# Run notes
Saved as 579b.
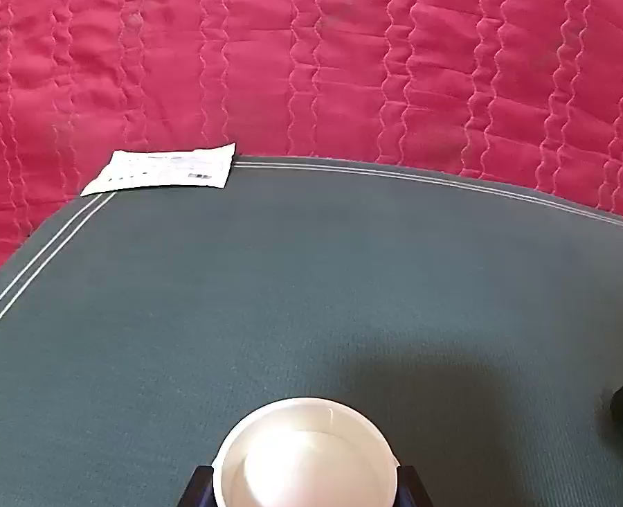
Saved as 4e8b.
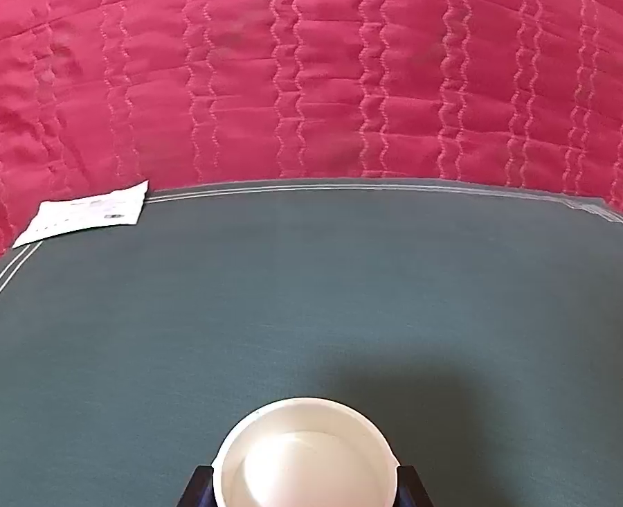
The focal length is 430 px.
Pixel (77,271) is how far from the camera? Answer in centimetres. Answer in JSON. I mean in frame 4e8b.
{"estimate_cm": 32.0}
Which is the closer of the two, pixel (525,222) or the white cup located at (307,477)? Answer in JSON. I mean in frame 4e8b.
{"estimate": "white cup located at (307,477)"}
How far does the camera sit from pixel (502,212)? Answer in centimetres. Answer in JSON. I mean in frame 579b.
{"estimate_cm": 39.1}
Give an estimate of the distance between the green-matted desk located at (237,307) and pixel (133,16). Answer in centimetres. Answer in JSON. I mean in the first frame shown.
{"estimate_cm": 40.7}
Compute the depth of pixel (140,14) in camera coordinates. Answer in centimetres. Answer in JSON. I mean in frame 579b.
{"estimate_cm": 41.9}
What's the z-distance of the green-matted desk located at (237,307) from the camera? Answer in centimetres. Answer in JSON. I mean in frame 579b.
{"estimate_cm": 23.1}
